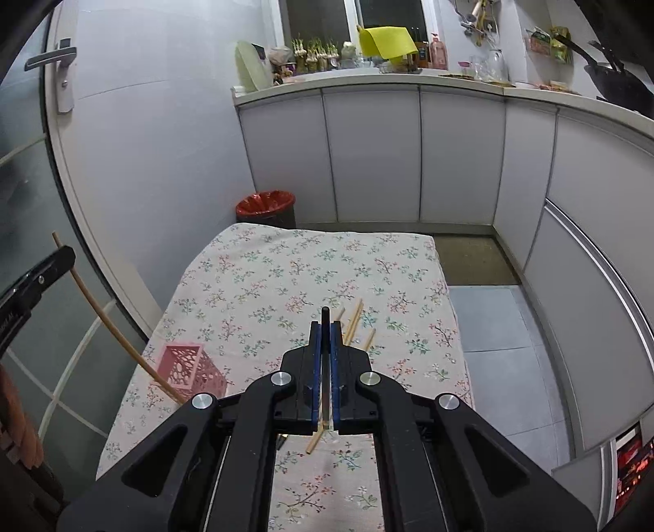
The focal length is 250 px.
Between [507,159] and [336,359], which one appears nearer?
[336,359]

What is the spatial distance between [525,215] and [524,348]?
0.50 meters

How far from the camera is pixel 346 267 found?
22.37 inches

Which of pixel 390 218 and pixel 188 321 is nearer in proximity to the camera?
pixel 188 321

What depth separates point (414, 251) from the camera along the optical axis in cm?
58.3

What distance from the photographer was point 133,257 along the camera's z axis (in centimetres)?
53.0

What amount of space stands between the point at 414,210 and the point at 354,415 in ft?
3.84

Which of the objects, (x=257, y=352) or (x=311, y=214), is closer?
(x=257, y=352)

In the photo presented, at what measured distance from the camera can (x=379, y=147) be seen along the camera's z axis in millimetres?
967

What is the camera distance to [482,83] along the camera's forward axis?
2.195 feet

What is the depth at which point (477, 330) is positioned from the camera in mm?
723

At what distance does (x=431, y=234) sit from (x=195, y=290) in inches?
42.16

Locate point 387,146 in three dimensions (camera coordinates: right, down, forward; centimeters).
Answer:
(25.4, -51.2, 95.8)

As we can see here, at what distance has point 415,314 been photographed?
438mm

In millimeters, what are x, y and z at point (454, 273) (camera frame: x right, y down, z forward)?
(534, 23, 965)

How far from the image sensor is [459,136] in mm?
858

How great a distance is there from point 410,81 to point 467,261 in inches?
31.78
